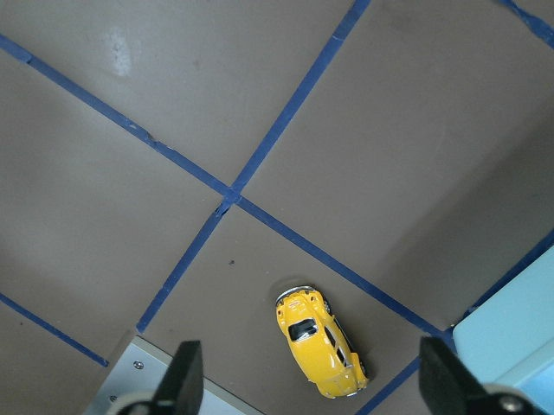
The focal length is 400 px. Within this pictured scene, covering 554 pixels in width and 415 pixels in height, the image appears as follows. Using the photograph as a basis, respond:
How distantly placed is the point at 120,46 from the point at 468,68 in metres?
0.274

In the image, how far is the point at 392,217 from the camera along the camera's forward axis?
1.123 ft

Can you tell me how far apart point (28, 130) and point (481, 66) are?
0.386 meters

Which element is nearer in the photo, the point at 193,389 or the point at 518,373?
the point at 193,389

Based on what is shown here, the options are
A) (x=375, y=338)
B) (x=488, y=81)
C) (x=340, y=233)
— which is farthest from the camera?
(x=375, y=338)

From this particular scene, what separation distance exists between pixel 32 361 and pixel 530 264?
1.722 ft

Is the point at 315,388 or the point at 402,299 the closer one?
the point at 402,299

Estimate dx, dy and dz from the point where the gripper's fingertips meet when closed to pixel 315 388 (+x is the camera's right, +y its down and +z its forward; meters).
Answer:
(0.023, 0.129, 0.250)

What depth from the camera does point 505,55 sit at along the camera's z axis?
291 mm

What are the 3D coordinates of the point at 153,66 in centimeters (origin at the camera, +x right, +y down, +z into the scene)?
(-10.6, -11.4, 32.8)

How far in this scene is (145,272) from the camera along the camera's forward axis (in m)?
0.393

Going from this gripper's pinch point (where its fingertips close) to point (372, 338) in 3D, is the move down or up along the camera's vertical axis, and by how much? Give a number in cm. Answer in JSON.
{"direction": "down", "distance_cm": 6.8}

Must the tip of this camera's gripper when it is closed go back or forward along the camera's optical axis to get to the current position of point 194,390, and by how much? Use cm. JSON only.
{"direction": "back", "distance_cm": 2.6}

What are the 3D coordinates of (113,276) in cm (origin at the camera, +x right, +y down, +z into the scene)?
(-16.8, 7.1, 39.9)

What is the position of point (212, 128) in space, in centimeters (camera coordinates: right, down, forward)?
(-5.9, -6.5, 33.8)

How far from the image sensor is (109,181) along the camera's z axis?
0.367 metres

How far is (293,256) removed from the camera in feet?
1.203

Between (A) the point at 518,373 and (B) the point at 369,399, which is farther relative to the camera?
(B) the point at 369,399

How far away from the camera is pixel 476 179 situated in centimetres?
32.2

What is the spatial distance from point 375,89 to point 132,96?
20.1 centimetres

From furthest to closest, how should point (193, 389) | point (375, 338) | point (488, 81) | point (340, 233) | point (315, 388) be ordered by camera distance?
1. point (315, 388)
2. point (375, 338)
3. point (340, 233)
4. point (488, 81)
5. point (193, 389)

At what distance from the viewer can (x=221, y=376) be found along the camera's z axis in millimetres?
421

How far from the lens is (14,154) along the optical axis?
0.372 m

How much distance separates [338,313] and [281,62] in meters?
0.231

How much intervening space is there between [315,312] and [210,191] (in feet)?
0.465

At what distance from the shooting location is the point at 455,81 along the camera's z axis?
0.302 meters

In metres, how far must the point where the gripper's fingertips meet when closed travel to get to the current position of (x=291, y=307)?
0.204
